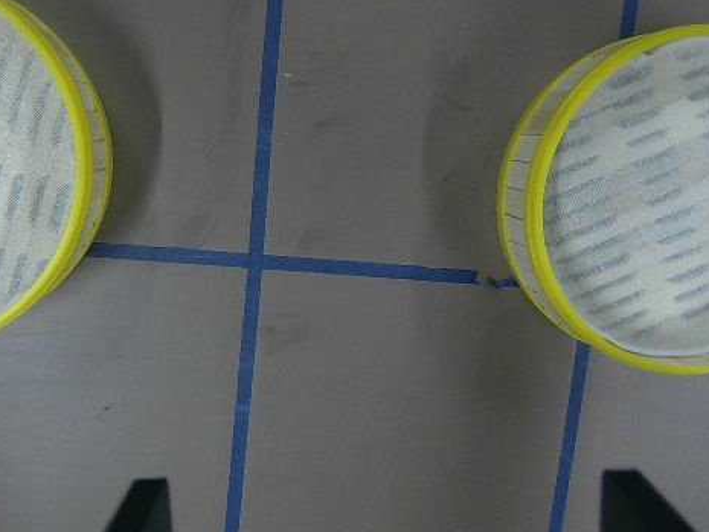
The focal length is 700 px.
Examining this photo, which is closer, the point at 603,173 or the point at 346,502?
the point at 603,173

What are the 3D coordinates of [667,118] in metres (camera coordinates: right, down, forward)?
(0.204, -0.097, 0.460)

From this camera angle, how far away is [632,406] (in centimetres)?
52.4

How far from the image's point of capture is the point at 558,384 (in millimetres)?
514

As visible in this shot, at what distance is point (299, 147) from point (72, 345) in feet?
0.657

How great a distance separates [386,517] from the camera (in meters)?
0.518

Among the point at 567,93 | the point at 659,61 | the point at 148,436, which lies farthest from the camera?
the point at 148,436

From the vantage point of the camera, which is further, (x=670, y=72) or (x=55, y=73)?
(x=670, y=72)

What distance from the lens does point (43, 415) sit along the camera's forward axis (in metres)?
0.474

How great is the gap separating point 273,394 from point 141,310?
0.107m

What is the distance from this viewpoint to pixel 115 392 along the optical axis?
1.563ft

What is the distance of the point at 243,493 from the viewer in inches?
19.73

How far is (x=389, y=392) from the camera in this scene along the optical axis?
0.500 meters

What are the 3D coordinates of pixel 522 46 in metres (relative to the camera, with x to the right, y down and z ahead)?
(0.111, -0.146, 0.463)

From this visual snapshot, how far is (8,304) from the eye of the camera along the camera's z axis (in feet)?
1.410

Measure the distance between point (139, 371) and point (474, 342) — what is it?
0.758 feet

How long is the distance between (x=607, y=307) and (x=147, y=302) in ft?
1.009

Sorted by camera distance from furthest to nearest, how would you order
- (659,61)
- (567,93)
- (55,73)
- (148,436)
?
(148,436)
(659,61)
(567,93)
(55,73)

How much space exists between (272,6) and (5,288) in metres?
0.242

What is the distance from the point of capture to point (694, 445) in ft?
1.758

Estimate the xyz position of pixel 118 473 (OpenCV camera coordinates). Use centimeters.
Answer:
(-16.2, 14.2, 48.8)

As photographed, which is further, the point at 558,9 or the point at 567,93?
the point at 558,9

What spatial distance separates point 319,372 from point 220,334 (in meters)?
0.073
